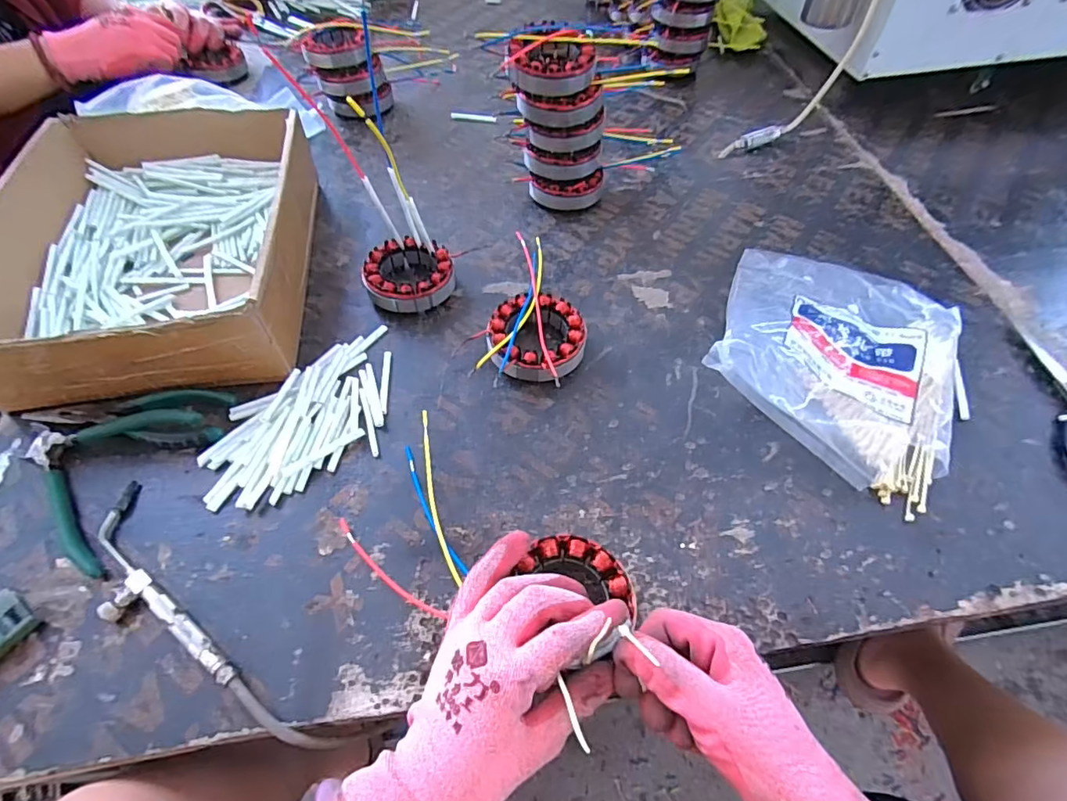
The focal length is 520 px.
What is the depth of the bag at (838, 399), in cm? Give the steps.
Edge pixels: (727, 306), (968, 418)
Physical size ≈ 23.1 cm
Size in pixels = √((968 − 727)² + (418 − 306)²) = 266 px
Depth = focal length × physical size ÷ size in pixels = 520 × 23.1 ÷ 266 = 45.2 cm
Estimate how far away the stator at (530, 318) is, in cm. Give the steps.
Edge pixels: (540, 239), (507, 376)
Physical size ≈ 13.3 cm
Size in pixels = √((540 − 507)² + (376 − 239)²) = 141 px
Depth = focal length × physical size ÷ size in pixels = 520 × 13.3 ÷ 141 = 49.0 cm
